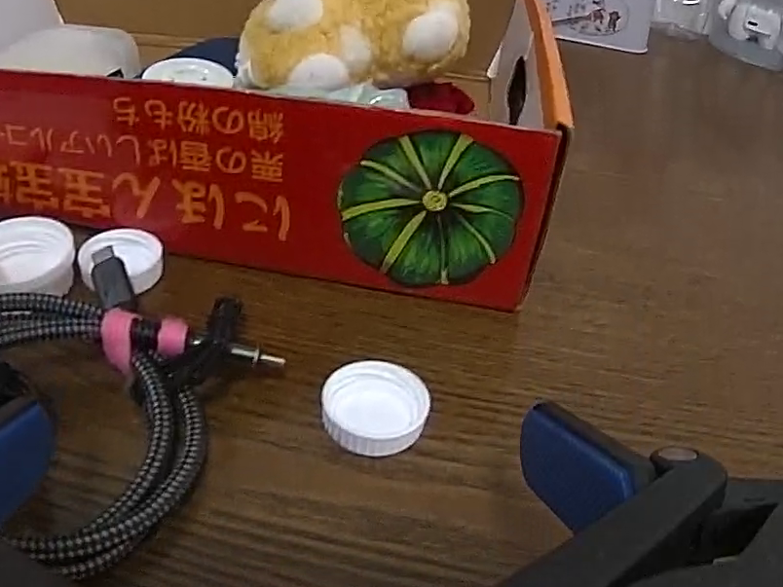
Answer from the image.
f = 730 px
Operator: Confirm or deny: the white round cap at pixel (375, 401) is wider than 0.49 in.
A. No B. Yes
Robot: B
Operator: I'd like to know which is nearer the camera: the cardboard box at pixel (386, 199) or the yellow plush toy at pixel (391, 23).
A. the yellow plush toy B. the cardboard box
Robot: B
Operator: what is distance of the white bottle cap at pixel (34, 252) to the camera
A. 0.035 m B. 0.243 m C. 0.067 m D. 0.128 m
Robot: B
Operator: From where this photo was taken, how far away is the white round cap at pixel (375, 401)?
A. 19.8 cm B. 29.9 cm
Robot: A
